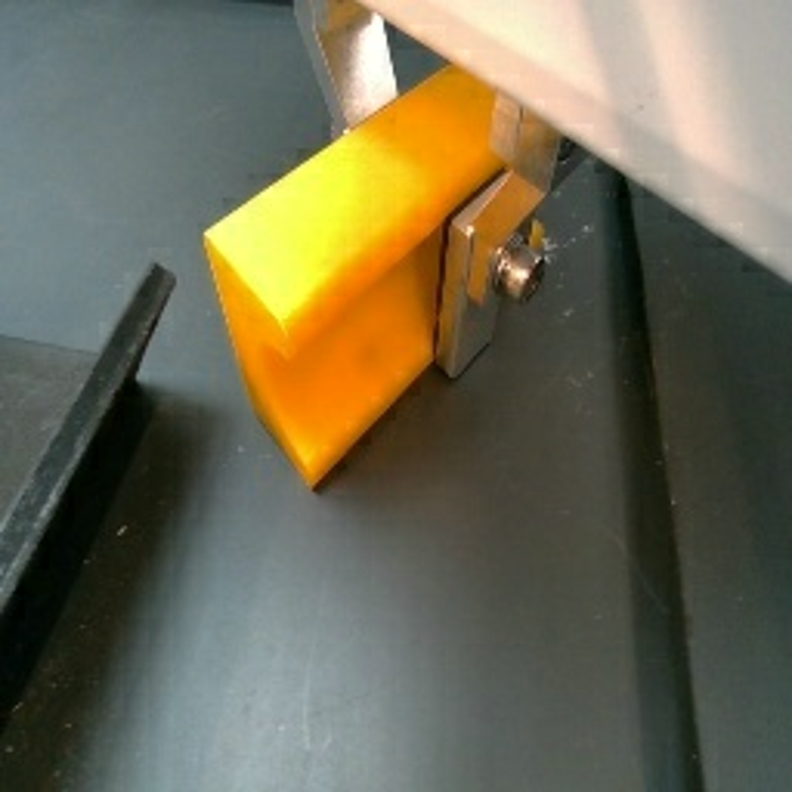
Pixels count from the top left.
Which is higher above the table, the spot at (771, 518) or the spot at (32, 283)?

The spot at (771, 518).

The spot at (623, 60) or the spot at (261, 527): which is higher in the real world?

The spot at (623, 60).

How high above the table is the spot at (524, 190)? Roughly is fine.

Around 39 millimetres.

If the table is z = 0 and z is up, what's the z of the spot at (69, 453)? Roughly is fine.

Around 35 millimetres.

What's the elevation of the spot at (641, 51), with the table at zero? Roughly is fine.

Around 81 millimetres.

